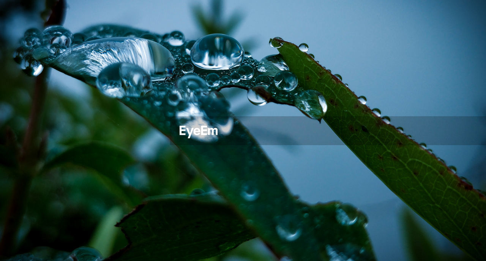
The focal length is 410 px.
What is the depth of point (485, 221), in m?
0.039
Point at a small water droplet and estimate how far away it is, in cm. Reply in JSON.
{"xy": [123, 81], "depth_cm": 3.6}
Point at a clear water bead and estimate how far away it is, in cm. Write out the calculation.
Pixel: (114, 53)
Edge pixels: (44, 61), (173, 57)
Size in pixels = sqrt((173 - 44)^2 + (61 - 57)^2) = 129 px
Real size ≈ 1.3 cm
Depth = focal length * real size / size in pixels = 410 * 1.3 / 129 = 4.1 cm
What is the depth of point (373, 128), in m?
0.039
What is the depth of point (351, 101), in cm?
3.9
